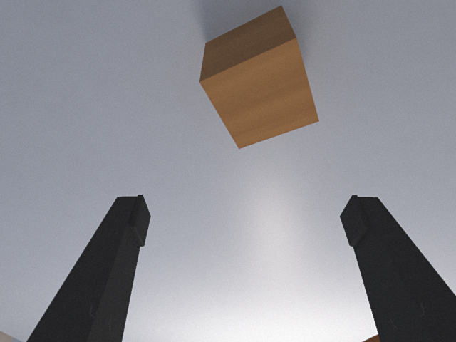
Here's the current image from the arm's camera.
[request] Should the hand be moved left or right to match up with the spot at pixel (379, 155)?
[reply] Right
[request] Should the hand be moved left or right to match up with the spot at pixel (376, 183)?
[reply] Right
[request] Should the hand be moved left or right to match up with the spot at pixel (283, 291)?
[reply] Right
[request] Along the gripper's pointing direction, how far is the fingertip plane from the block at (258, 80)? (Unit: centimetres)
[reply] Approx. 1.7 centimetres
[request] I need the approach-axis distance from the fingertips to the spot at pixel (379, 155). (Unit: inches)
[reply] Approx. 2.0 inches
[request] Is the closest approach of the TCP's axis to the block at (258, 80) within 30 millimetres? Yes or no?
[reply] No
